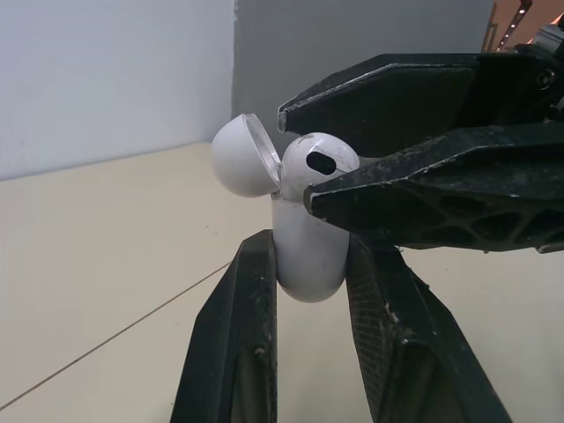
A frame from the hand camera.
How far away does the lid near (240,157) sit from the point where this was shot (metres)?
About 0.078 metres.
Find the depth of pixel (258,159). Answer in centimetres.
About 7.7 centimetres.
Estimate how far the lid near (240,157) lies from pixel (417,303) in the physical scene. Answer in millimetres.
Looks like 47 millimetres.
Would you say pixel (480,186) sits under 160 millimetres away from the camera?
yes
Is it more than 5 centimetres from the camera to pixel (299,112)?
yes
